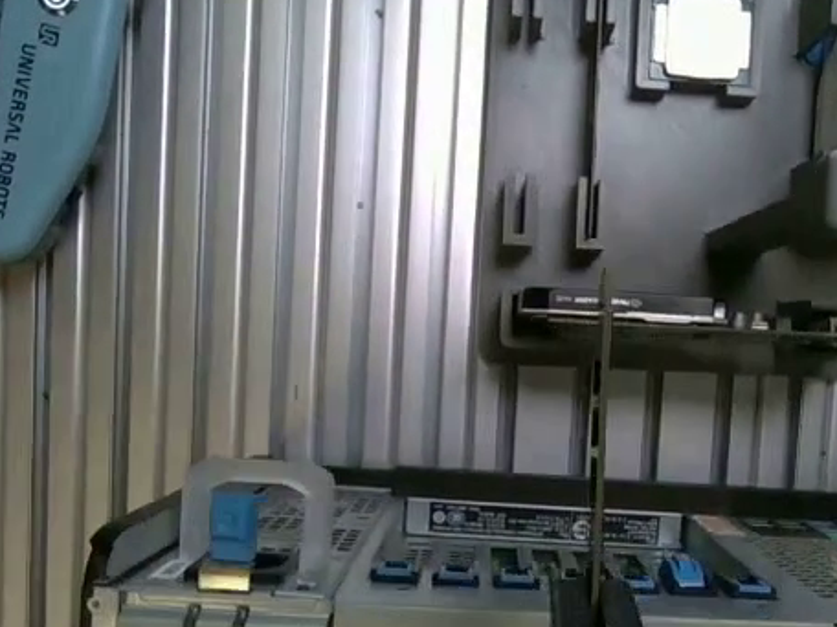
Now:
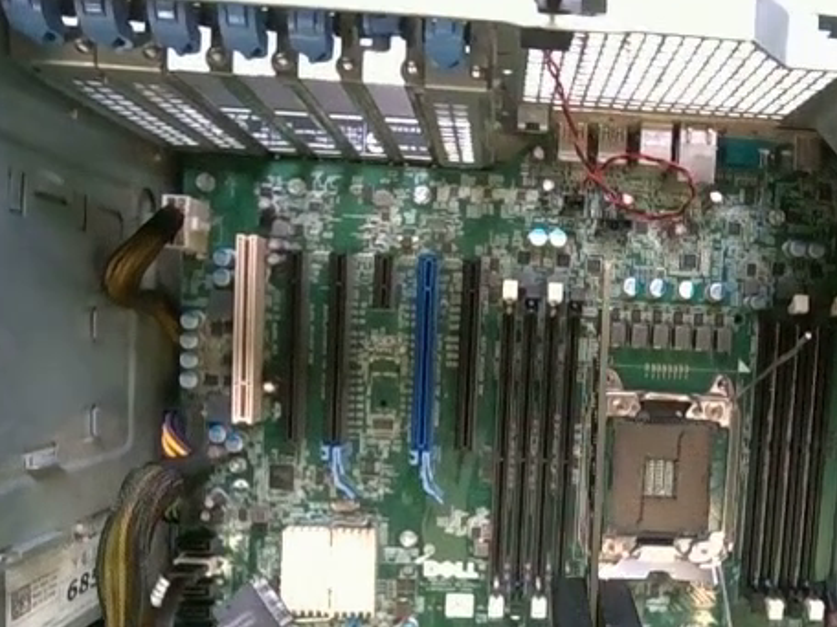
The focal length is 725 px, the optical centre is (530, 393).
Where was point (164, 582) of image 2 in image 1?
out of view
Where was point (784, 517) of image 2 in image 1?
out of view
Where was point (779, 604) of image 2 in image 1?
out of view
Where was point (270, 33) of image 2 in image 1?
hidden
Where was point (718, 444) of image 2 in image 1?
out of view
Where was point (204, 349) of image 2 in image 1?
out of view
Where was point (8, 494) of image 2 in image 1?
out of view
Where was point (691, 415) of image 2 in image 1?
out of view
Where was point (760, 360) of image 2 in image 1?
out of view
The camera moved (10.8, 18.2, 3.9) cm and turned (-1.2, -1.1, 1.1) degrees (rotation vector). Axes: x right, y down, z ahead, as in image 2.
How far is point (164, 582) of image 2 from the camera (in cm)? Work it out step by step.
Match in image 1: out of view, so can't triangulate
Estimated depth ~ 32.5 cm
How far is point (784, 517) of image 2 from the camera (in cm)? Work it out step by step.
Match in image 1: out of view, so can't triangulate
Estimated depth ~ 36.2 cm
